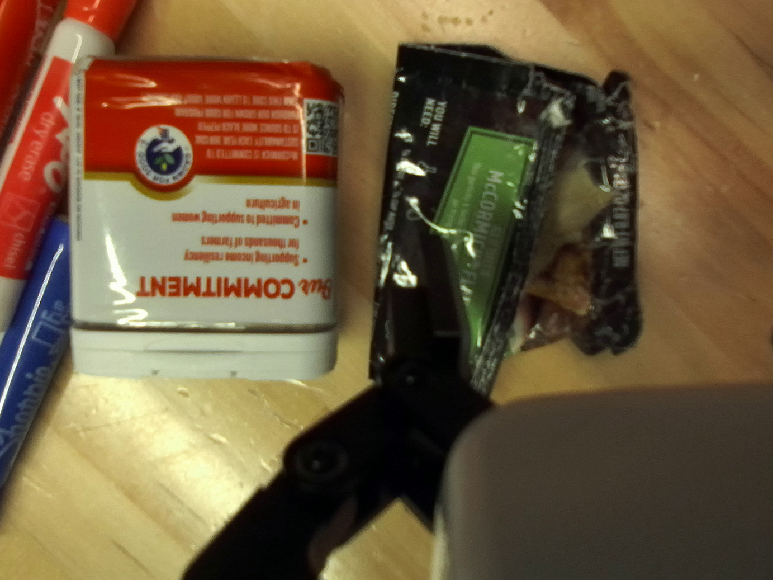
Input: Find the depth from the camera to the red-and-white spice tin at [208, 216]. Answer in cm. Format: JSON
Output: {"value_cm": 15.0}
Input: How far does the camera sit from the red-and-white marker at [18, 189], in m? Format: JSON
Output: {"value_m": 0.168}
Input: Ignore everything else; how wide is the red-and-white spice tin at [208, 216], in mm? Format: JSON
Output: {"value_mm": 67}
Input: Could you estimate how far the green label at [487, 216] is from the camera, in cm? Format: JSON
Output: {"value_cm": 17.4}
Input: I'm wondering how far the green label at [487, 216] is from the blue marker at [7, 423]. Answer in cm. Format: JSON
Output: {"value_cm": 16.0}
